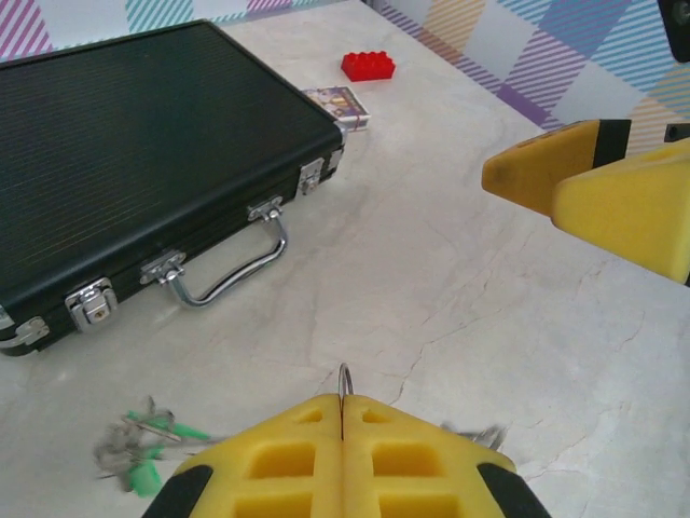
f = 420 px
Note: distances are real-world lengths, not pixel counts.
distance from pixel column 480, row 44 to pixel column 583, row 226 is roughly 656 mm
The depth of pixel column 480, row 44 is 672 mm.
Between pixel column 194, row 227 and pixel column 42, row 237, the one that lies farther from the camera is pixel column 194, row 227.
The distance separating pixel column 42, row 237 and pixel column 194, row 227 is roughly 88 mm.
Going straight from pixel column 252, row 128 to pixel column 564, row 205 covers 270 mm.
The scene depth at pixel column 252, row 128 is 344 mm.
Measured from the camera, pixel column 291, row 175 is 348 mm away.
